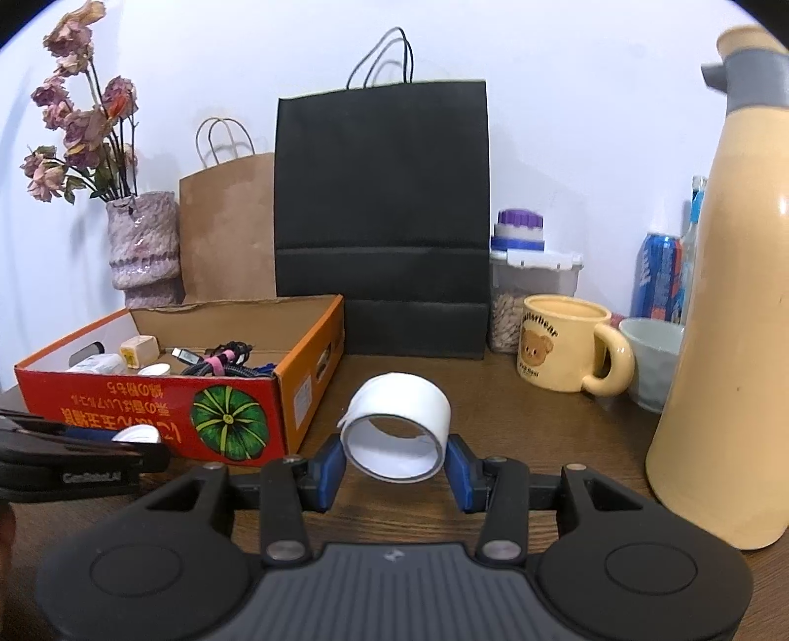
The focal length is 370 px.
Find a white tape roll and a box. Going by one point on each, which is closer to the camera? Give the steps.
White tape roll: pixel (405, 400), depth ~ 13.1 cm
Box: pixel (148, 400), depth ~ 21.6 cm
Depths: 13.1 < 21.6
Closer to the camera: white tape roll
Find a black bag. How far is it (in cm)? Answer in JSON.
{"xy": [382, 222], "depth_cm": 39.0}
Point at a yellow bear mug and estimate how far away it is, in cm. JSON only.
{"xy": [567, 350], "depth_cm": 32.0}
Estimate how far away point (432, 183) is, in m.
0.364
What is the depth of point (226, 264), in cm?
47.6
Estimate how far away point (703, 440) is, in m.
0.149
